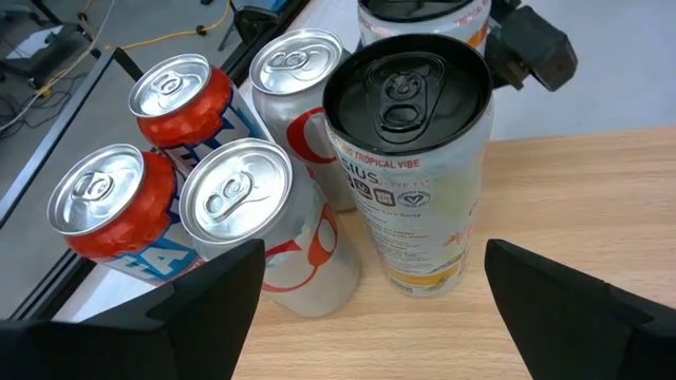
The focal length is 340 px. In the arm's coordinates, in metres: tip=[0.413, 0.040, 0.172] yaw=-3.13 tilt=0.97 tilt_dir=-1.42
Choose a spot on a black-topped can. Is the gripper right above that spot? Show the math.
Black-topped can: at (412, 170)
Where the gripper would land: (401, 337)
Error right in the picture: about 0.015 m
Error up in the picture: about 0.018 m
Picture right, in the arm's axes = (cos(yaw), sin(yaw)) = (cos(-3.13), sin(-3.13)) = (-1.000, -0.012)
Picture up, in the arm's axes = (-sin(yaw), cos(yaw)) = (0.012, -1.000)
Move = error right * picture right + error up * picture up = 0.015 * (-1.000, -0.012) + 0.018 * (0.012, -1.000) = (-0.015, -0.018) m
Target = tip + move = (0.413, 0.040) + (-0.015, -0.018) = (0.398, 0.022) m
Length of the move = sqrt((-0.015)^2 + (-0.018)^2) = 0.023 m
Lined up (within 0.02 m)? 0.023 >= 0.02, so no
